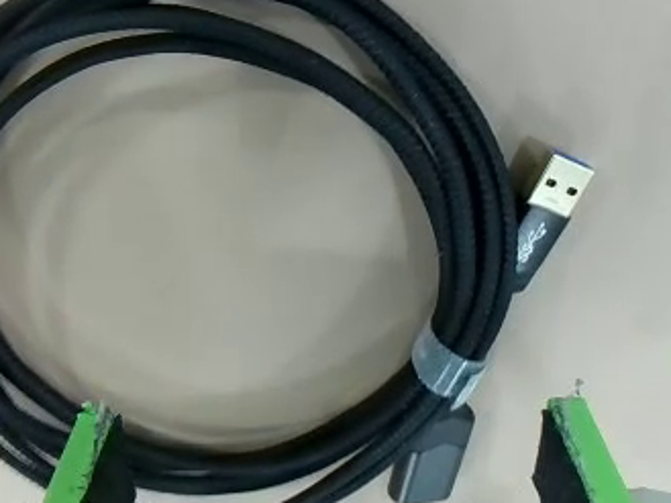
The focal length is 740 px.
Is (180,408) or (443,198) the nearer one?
(443,198)

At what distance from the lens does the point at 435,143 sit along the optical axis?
0.148m

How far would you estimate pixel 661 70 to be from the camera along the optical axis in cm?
15.2

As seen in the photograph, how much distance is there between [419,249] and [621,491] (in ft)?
0.260

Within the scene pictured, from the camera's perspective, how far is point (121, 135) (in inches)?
6.57

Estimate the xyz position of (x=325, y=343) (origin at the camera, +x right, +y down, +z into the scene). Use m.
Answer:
(-0.003, 0.023, 0.185)

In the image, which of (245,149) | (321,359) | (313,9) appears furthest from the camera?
(321,359)

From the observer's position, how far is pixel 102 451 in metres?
0.131

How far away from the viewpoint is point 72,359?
7.60 inches

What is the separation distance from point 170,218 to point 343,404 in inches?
2.59

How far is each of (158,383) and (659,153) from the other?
5.51 inches

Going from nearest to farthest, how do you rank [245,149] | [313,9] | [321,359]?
[313,9] < [245,149] < [321,359]

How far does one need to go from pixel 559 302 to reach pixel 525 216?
1.13 inches

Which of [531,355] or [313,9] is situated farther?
[531,355]

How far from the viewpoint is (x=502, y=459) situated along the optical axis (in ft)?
0.643

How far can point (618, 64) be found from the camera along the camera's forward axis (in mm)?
152

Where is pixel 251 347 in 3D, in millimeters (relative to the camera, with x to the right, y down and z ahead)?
(-21, 24, 187)

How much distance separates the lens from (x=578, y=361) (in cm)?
18.2

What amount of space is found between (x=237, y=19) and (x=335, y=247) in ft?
0.188

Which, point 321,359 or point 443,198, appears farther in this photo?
point 321,359

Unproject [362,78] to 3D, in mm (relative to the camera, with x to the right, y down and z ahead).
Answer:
(6, -38, 157)

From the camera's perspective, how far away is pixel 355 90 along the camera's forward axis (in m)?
0.145

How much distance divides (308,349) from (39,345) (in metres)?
0.075
